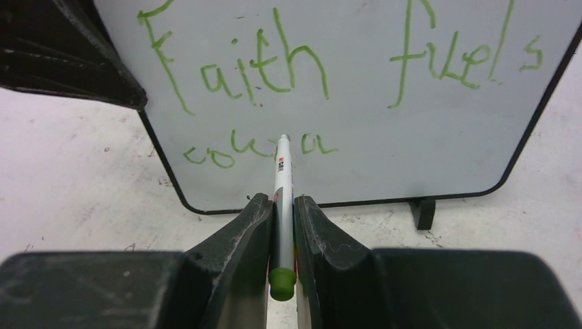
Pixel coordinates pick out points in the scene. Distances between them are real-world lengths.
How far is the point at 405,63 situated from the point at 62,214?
368 mm

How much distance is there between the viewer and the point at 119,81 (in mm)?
193

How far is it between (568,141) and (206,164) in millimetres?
373

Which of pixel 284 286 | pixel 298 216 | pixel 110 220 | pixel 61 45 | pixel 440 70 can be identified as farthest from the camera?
pixel 110 220

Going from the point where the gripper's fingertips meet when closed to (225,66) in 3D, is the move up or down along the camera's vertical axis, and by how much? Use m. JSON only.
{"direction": "up", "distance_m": 0.083}

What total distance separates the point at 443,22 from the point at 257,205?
0.520 feet

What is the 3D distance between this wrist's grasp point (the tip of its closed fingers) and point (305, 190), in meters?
0.122

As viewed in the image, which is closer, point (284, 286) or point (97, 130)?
point (284, 286)

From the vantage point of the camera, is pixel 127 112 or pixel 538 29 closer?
pixel 538 29

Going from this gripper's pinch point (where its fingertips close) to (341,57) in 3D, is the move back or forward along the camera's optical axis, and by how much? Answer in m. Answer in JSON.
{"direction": "forward", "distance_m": 0.044}

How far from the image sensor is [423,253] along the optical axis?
0.032m

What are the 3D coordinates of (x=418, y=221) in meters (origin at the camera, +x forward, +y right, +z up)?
(0.269, 0.118, -0.052)

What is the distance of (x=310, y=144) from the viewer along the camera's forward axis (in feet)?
0.783

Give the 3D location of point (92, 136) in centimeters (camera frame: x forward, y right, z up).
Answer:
(37.4, -24.9, 3.5)

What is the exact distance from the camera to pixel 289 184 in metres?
0.155

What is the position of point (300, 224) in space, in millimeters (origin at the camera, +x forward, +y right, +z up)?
(100, 4, -20)

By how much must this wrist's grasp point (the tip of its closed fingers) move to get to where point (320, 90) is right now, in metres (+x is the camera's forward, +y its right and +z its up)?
(0.059, 0.025, 0.070)

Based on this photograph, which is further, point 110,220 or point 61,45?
point 110,220

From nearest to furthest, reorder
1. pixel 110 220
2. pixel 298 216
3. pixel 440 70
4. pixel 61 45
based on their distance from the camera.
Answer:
1. pixel 298 216
2. pixel 61 45
3. pixel 440 70
4. pixel 110 220

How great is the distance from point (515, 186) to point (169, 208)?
35.2 centimetres

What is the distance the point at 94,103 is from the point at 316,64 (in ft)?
1.158

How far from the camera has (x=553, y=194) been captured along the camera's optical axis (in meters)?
0.285

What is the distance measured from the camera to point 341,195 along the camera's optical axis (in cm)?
27.2

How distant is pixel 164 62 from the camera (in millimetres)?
196

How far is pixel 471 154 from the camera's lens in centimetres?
24.0

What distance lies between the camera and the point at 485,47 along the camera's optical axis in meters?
0.186

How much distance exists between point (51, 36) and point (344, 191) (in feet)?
0.759
